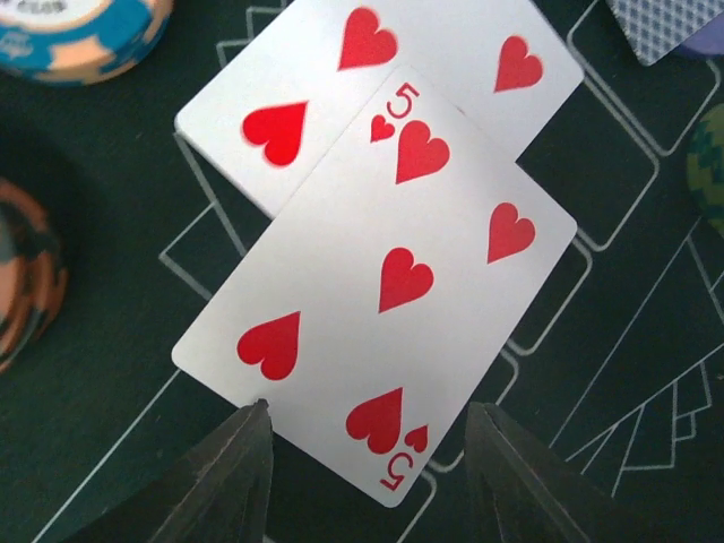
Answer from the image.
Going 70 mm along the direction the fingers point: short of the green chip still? no
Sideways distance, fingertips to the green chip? 92 mm right
